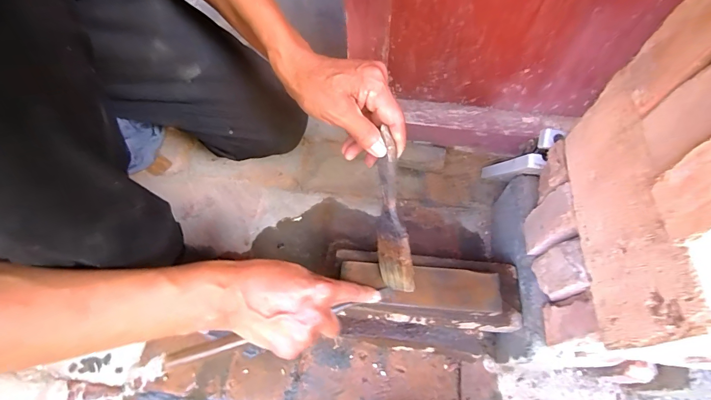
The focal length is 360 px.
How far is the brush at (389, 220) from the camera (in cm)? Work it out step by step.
Edges: (381, 124), (406, 292)
Physical span parallel to the image plane ~ 19.2 cm
Span in pixels = sqrt((406 - 381)**2 + (292 - 124)**2) = 170 px
Distance = focal length * physical span / span in pixels = 360 * 19.2 / 170 = 40.7 cm
